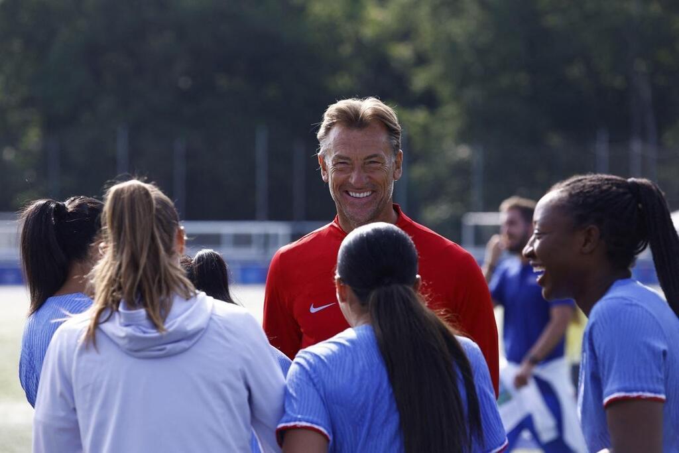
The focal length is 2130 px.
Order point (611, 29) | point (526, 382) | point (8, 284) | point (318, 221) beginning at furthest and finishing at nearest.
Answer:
1. point (611, 29)
2. point (318, 221)
3. point (8, 284)
4. point (526, 382)

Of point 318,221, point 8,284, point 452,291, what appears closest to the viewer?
point 452,291

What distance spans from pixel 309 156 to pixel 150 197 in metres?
56.4

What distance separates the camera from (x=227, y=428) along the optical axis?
5.81 m

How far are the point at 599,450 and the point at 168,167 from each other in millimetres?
56512

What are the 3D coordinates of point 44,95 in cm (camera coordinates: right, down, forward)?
(-1095, -487, 7887)

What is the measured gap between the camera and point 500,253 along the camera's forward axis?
55.2 ft

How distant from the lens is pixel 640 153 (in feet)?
181

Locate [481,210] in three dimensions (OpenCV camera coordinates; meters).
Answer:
(3.79, -0.42, 56.75)

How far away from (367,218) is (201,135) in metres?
67.7

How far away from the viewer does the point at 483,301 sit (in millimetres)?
7371

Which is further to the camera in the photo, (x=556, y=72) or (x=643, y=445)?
(x=556, y=72)

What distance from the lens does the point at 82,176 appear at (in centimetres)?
6362

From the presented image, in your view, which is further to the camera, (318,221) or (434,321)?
(318,221)

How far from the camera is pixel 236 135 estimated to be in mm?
72437

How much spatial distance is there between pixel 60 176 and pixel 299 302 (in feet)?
179

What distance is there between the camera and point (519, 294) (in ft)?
49.1

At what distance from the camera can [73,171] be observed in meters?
63.7

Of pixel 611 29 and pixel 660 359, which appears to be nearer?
pixel 660 359

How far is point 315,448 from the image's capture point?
5598mm

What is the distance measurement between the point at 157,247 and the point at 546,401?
29.7 feet

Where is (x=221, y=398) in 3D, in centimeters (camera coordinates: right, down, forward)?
(-32, 47, 579)

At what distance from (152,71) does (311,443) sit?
74.5 metres
